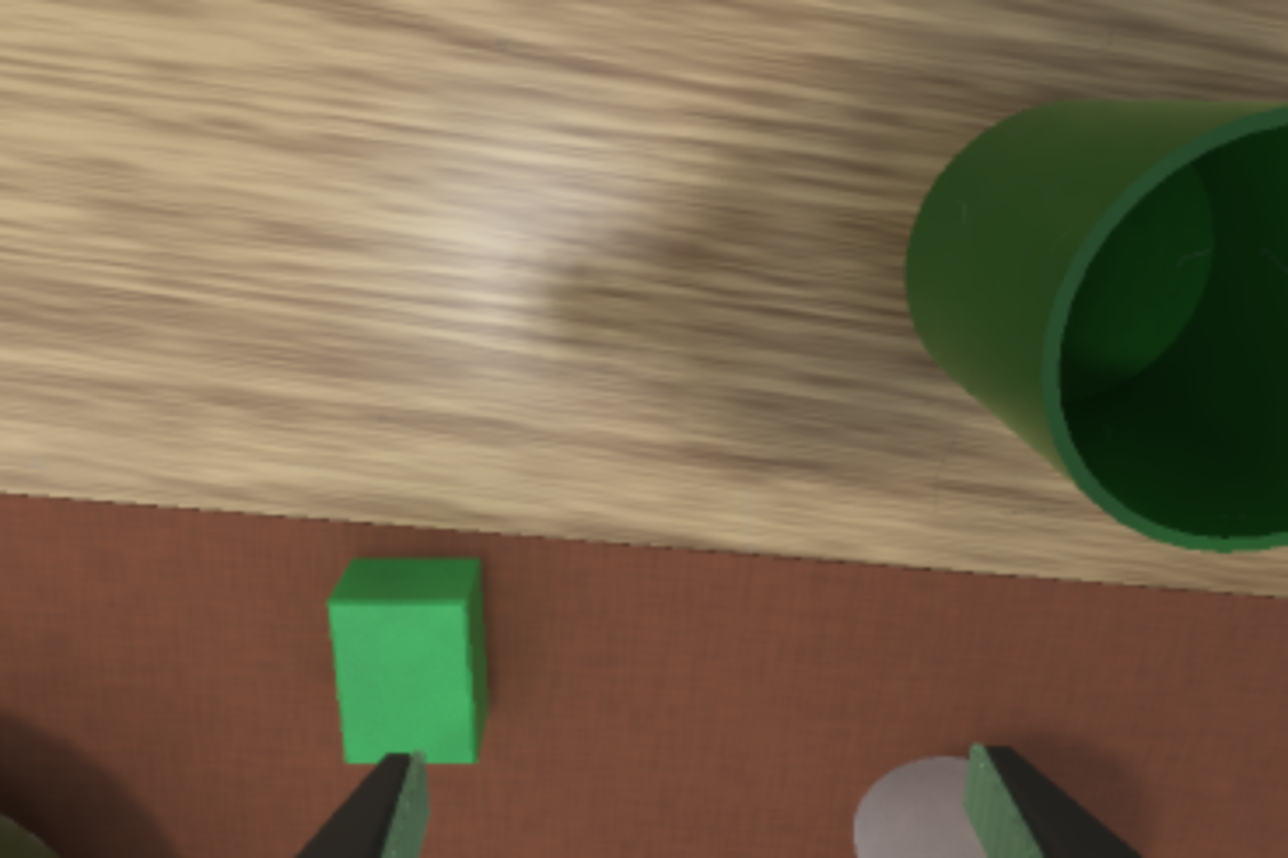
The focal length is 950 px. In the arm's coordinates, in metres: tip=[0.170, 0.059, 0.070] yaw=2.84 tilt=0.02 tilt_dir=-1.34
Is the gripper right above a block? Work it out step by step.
Block: pixel (411, 660)
Spot straight below the gripper: (658, 405)
Error right in the picture: about -0.068 m
Error up in the picture: about -0.062 m
Picture right, in the arm's axes = (cos(yaw), sin(yaw)) = (cos(2.84), sin(2.84)) = (-0.955, 0.297)
Picture up, in the arm's axes = (-sin(yaw), cos(yaw)) = (-0.297, -0.955)
Move = error right * picture right + error up * picture up = -0.068 * (-0.955, 0.297) + (-0.062) * (-0.297, -0.955) = (0.083, 0.039) m
Target = tip + move = (0.170, 0.059) + (0.083, 0.039) = (0.253, 0.098) m
Length of the move = sqrt(0.083^2 + 0.039^2) = 0.092 m
Lined up (within 0.02 m)? 0.092 >= 0.02, so no
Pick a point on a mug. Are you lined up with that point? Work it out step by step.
Mug: pixel (1230, 295)
Spot straight below the gripper: (658, 405)
Error right in the picture: about 0.143 m
Error up in the picture: about 0.032 m
Picture right, in the arm's axes = (cos(yaw), sin(yaw)) = (cos(2.84), sin(2.84)) = (-0.955, 0.297)
Picture up, in the arm's axes = (-sin(yaw), cos(yaw)) = (-0.297, -0.955)
Move = error right * picture right + error up * picture up = 0.143 * (-0.955, 0.297) + 0.032 * (-0.297, -0.955) = (-0.146, 0.012) m
Target = tip + move = (0.170, 0.059) + (-0.146, 0.012) = (0.024, 0.071) m
Length of the move = sqrt((-0.146)^2 + 0.012^2) = 0.146 m
Lined up (within 0.02 m)? 0.146 >= 0.02, so no
